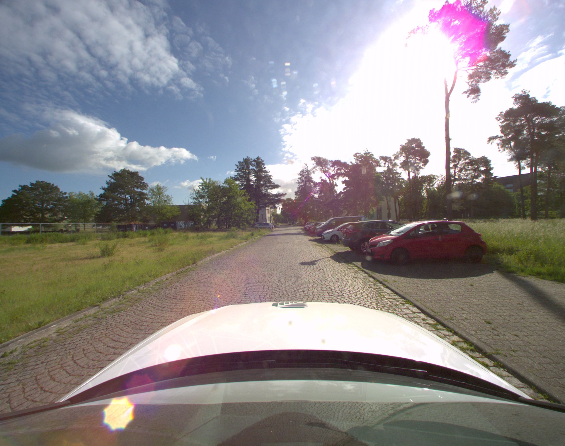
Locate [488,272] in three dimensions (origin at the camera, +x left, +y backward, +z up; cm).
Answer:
(-559, -587, -139)

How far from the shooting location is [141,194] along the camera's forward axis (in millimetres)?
64764

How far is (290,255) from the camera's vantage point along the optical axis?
9.40 metres

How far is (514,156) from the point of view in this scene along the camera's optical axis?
126 ft

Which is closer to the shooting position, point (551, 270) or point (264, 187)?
point (551, 270)

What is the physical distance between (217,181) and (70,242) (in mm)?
25973

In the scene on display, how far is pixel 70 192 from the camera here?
2673 inches

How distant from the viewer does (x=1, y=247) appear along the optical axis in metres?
15.0

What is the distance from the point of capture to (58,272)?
6.96 metres

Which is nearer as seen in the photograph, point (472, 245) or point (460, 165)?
point (472, 245)

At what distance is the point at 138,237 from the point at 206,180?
20605mm

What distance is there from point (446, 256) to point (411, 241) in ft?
4.21

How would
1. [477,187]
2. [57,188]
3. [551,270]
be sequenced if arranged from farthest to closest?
[57,188]
[477,187]
[551,270]

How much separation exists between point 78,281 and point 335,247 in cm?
1128

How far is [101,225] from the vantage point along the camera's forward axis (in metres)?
60.5

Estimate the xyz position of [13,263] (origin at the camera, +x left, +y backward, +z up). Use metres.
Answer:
(10.82, -8.39, -1.65)

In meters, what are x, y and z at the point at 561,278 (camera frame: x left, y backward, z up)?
(-6.51, -5.00, -1.33)

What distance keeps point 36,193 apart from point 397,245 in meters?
99.0

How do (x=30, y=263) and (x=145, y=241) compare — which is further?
(x=145, y=241)

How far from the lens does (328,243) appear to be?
14.9 m

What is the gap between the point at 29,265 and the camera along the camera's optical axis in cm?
836

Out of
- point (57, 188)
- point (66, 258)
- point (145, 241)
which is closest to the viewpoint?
point (66, 258)

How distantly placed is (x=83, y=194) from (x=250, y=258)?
86940 millimetres
